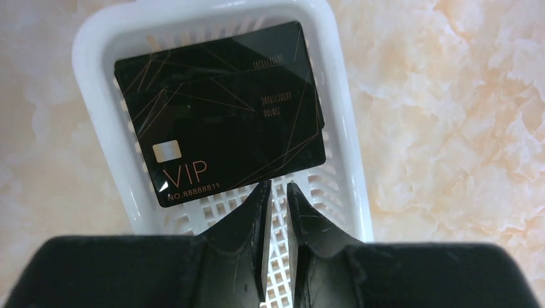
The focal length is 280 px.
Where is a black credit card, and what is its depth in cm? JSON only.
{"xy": [225, 111], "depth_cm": 12.9}
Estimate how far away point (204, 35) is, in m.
0.122
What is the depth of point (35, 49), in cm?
12.9
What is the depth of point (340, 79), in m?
0.127
